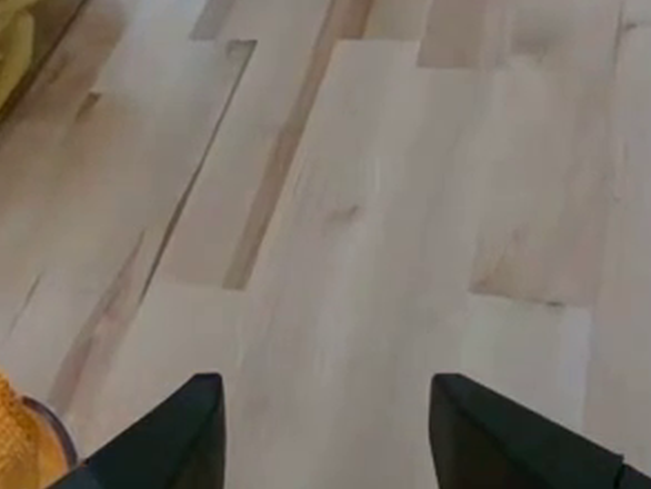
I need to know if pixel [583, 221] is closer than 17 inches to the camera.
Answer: yes
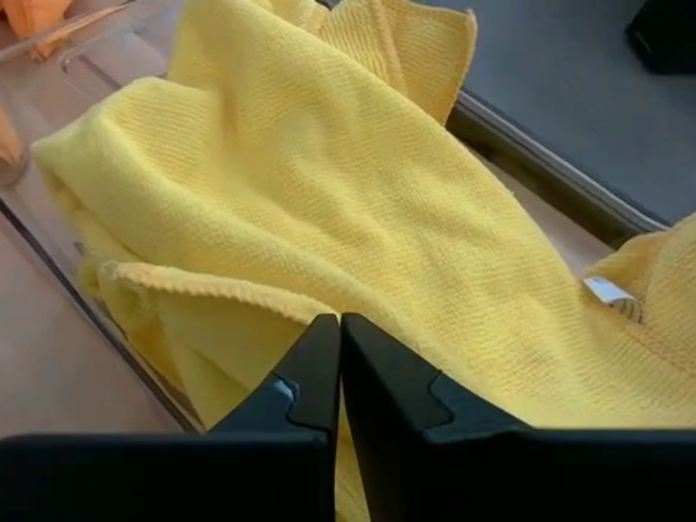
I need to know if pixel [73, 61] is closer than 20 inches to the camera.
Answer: yes
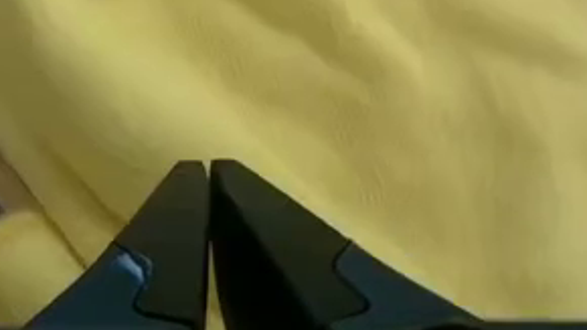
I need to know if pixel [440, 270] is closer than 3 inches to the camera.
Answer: no
